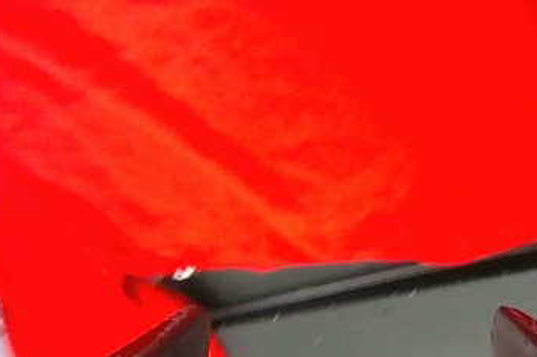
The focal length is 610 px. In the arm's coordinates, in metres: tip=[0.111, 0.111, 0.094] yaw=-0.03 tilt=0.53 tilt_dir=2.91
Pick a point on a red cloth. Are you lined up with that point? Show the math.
Red cloth: pixel (135, 71)
Going straight down, the gripper lands at: (480, 141)
Error right in the image ≈ -0.156 m
Error up in the image ≈ -0.012 m, ignoring height (the point only appears above the landing spot because of the viewpoint)
Image right, in the arm's axes = (cos(yaw), sin(yaw)) = (cos(-0.03), sin(-0.03)) = (1.000, -0.030)
Image up, in the arm's axes = (-sin(yaw), cos(yaw)) = (0.030, 1.000)
Move = error right * image right + error up * image up = -0.156 * (1.000, -0.030) + (-0.012) * (0.030, 1.000) = (-0.156, -0.007) m
Goal = tip + move = (0.111, 0.111) + (-0.156, -0.007) = (-0.045, 0.104) m
Length of the move = sqrt((-0.156)^2 + (-0.007)^2) = 0.156 m
Lined up (within 0.02 m)? 0.156 >= 0.02, so no
